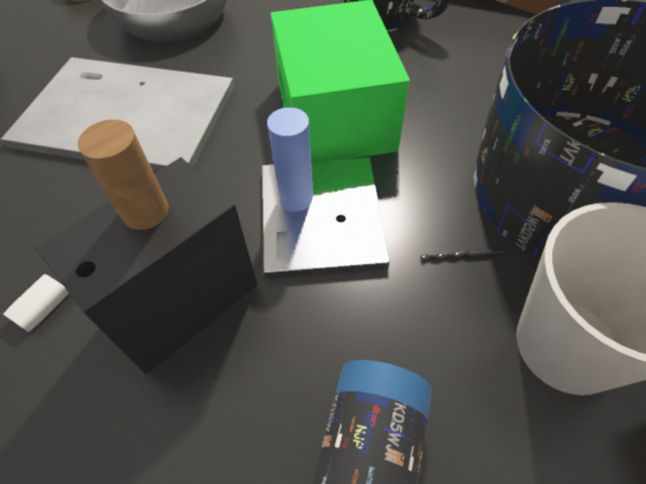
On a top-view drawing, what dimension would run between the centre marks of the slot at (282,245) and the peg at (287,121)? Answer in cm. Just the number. 3.9
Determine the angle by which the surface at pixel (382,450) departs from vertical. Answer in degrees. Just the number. 80
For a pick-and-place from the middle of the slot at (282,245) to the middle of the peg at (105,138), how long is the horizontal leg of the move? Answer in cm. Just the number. 6.3
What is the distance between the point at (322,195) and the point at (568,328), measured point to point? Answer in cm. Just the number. 17.3
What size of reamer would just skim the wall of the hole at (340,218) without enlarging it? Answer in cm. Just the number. 0.7
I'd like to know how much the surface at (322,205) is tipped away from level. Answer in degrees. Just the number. 0
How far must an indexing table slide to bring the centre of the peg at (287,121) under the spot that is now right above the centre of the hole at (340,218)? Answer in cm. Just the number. 3.5
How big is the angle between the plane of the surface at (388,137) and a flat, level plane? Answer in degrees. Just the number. 90
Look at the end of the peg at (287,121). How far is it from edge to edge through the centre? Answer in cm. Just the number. 2.3
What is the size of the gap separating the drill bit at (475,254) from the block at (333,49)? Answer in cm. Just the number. 9.3
